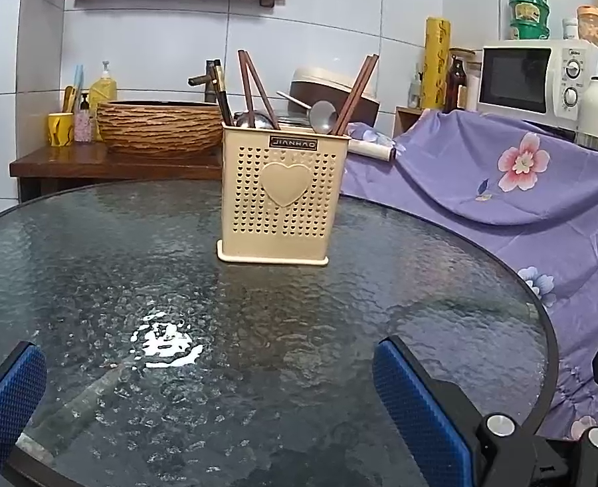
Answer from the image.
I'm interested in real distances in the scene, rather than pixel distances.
Going straight from the spot at <236, 350> to the spot at <50, 342> covers 15.1 centimeters.
Between the spot at <151, 210> and the spot at <537, 58>, the one that lies farther from the camera is the spot at <537, 58>.
Of the spot at <321, 145> and the spot at <236, 350>, nearest the camera position is the spot at <236, 350>.
The spot at <200, 459> sits 21.0 centimeters from the camera.
